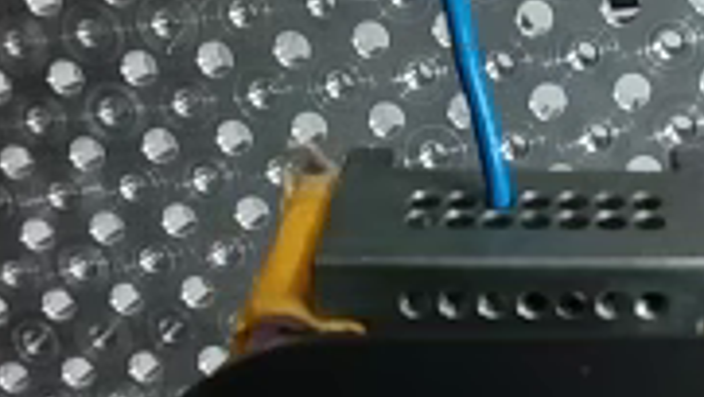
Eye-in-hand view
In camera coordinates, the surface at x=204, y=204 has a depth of 30.8 centimeters.
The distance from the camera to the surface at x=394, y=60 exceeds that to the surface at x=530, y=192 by 16.0 centimeters.
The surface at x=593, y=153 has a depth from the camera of 27.3 centimeters.
